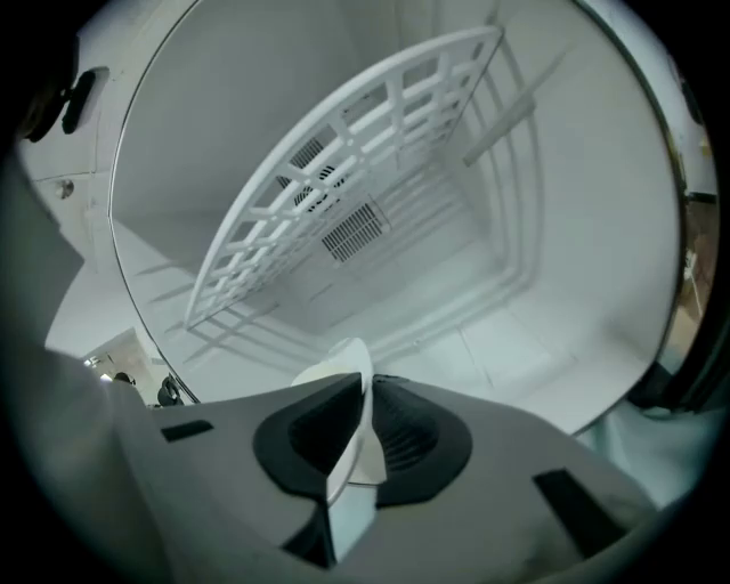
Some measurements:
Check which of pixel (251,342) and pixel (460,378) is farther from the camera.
pixel (251,342)
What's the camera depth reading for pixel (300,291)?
28.3 centimetres
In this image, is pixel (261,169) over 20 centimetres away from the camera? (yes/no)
no
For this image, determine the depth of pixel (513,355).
12.9 centimetres
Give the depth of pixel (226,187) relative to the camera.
21.0 centimetres
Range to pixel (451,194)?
19.1 centimetres
